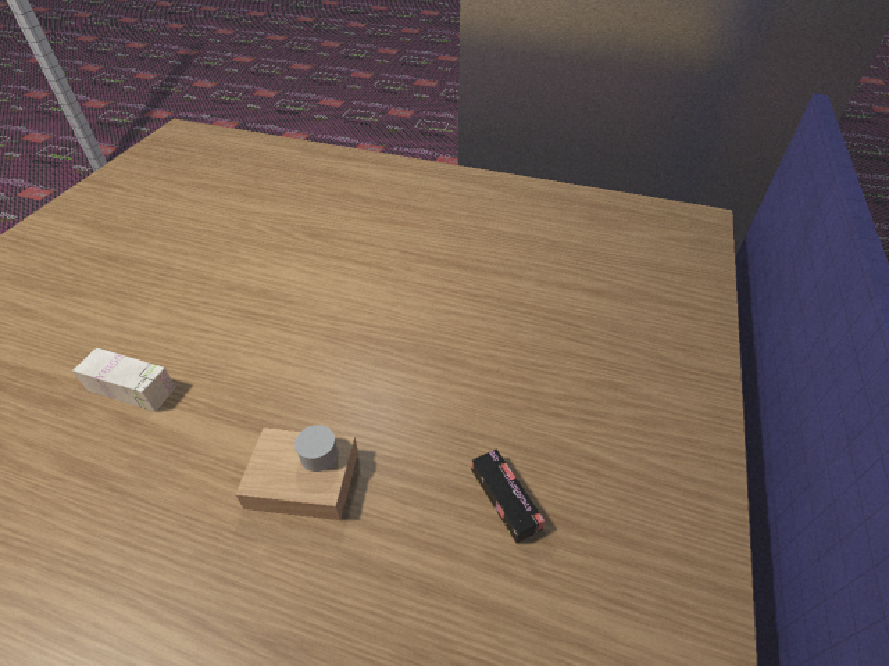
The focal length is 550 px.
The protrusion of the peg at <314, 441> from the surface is 2.6 cm.
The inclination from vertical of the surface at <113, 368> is 90 degrees.
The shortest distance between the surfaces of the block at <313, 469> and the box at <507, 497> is 13.1 cm.
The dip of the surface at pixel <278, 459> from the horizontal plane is 0 degrees.
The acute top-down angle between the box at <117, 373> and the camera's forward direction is 71 degrees.
